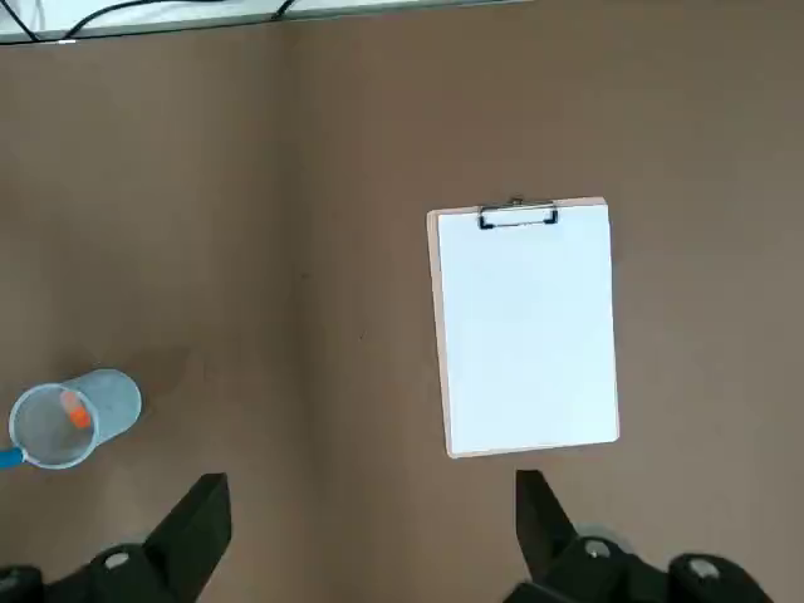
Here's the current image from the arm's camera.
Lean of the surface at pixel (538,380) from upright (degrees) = 89°
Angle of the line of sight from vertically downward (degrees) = 3°
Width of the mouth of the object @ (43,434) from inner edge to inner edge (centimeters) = 8.3 centimetres
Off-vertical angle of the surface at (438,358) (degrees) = 90°
